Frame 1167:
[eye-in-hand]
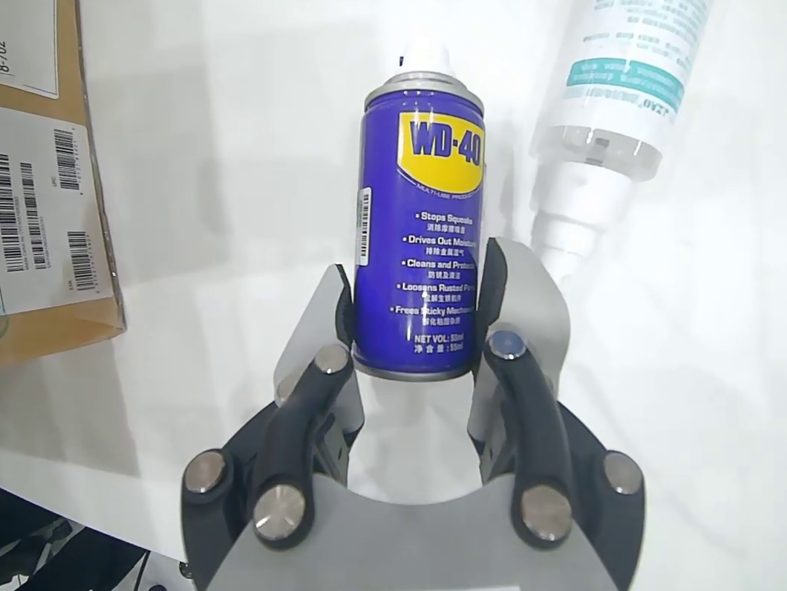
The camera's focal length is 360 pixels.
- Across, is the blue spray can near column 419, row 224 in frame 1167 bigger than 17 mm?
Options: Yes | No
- Yes
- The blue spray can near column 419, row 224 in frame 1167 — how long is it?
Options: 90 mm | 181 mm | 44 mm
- 90 mm
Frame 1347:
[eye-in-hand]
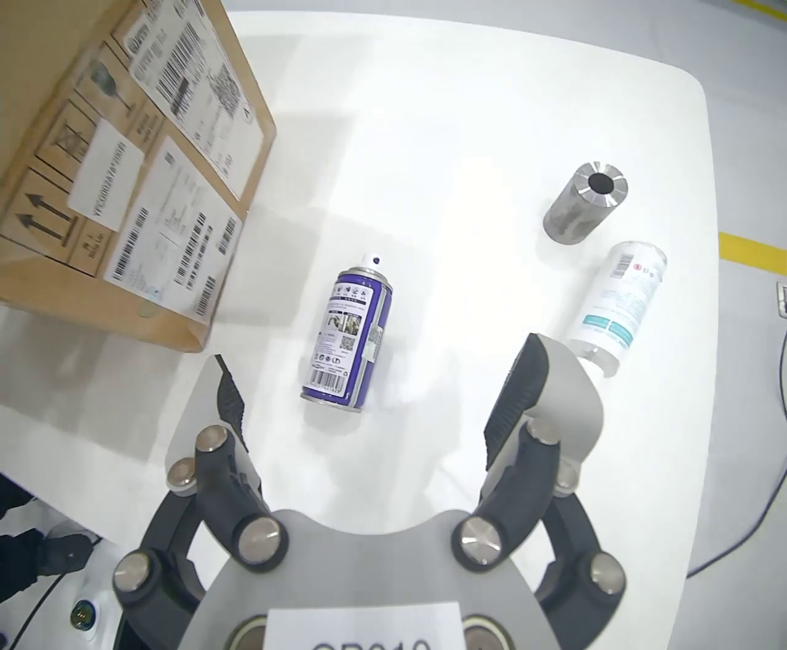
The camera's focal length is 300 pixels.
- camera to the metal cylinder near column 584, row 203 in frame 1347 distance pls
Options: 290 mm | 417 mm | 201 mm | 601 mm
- 201 mm
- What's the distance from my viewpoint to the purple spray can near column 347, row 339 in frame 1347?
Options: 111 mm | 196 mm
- 196 mm
